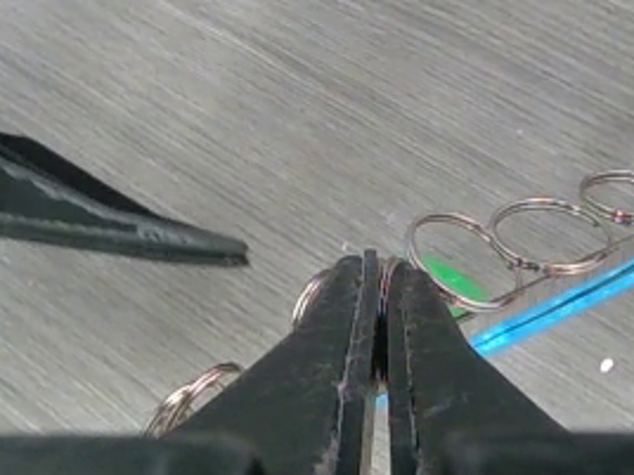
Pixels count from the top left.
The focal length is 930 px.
Is point (76, 280) nearer the camera than point (613, 64) is?
Nope
I'm wondering how far point (613, 64) is from point (251, 34). Reply in plain English.
Best guess: 155 millimeters.
Along the viewing direction, how far away is point (330, 346)? Reply in plain English.
I'd say 106 millimeters.
Which of point (251, 34) and point (604, 372) is at the front, depth-wise? Reply in plain English.
Point (604, 372) is nearer the lens.
What is the depth value of point (559, 36)? Reply in plain English.
It's 357 millimeters away.
camera to point (223, 206) distance pls
Reply in plain English.
Looks like 404 millimeters.
